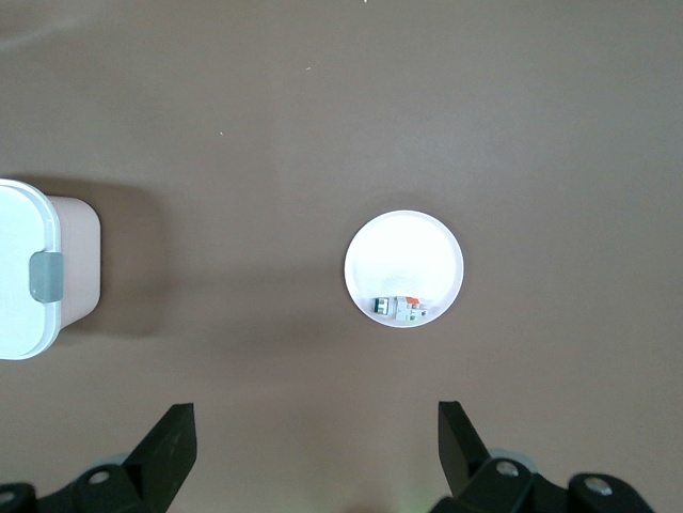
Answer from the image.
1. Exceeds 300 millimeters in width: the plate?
No.
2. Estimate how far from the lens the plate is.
Approx. 656 millimeters.
